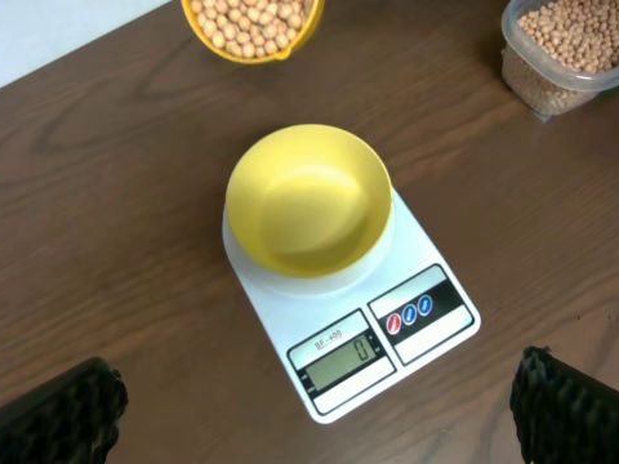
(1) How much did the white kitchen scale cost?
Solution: Can't tell from the photo
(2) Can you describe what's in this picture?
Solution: An empty yellow bowl sits on a white digital kitchen scale on a dark wooden table, with two containers of round beige chickpea-like pieces near the top and black gripper tips at the lower edges.
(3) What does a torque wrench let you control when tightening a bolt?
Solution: How much torque is applied
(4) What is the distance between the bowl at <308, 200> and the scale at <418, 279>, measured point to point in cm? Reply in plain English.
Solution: The straight-line distance between the bowl at <308, 200> and the scale at <418, 279> is 10.8 centimeters.
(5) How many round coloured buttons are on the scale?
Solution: Three
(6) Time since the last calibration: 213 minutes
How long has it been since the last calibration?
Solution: It has been 213 minutes since the last calibration.
